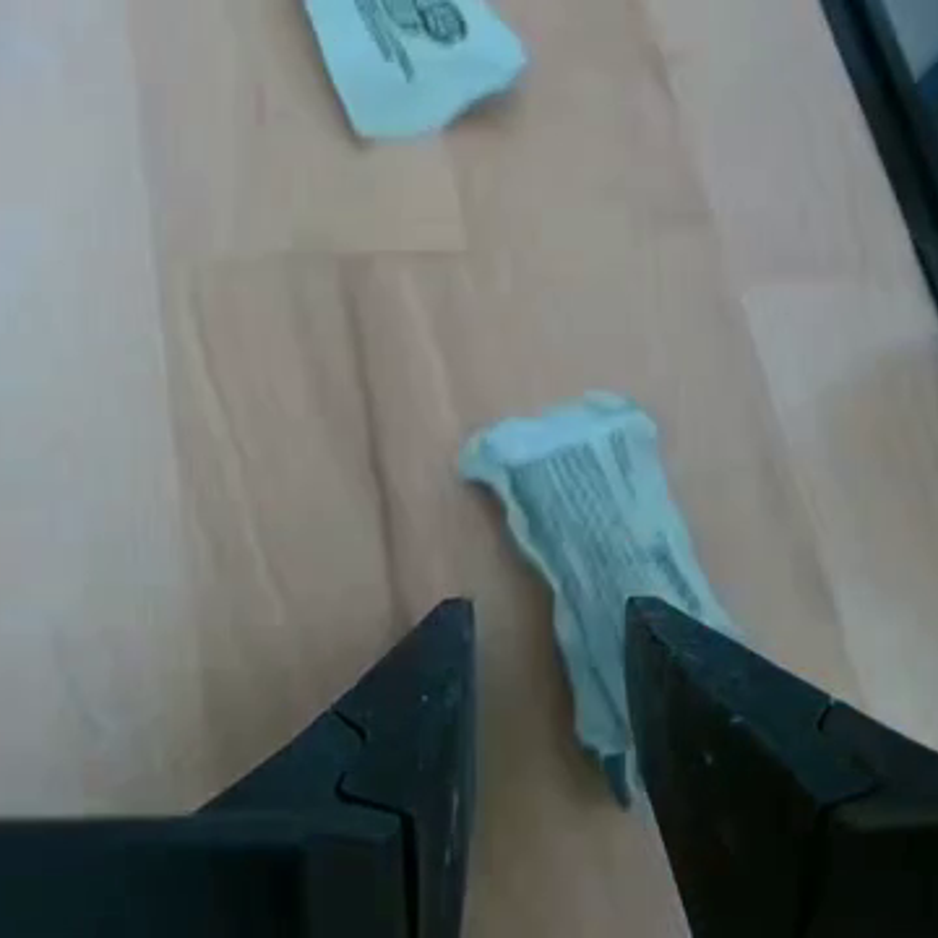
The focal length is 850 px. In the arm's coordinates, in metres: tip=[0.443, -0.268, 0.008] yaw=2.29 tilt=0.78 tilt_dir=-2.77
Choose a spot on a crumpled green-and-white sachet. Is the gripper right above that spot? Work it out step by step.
Crumpled green-and-white sachet: pixel (595, 564)
Where the gripper would land: (534, 630)
Offset right in the image ≈ 0.008 m
Offset up in the image ≈ 0.009 m
Image right, in the arm's axes = (cos(yaw), sin(yaw)) = (cos(2.29), sin(2.29)) = (-0.659, 0.752)
Image up, in the arm's axes = (-sin(yaw), cos(yaw)) = (-0.752, -0.659)
Move = offset right × image right + offset up × image up = 0.008 × (-0.659, 0.752) + 0.009 × (-0.752, -0.659) = (-0.012, 0.000) m
Target = tip + move = (0.443, -0.268) + (-0.012, 0.000) = (0.431, -0.268) m
Length of the move = √((-0.012)² + 0.000²) = 0.012 m
Lined up (within 0.02 m)? 0.012 < 0.02, so yes
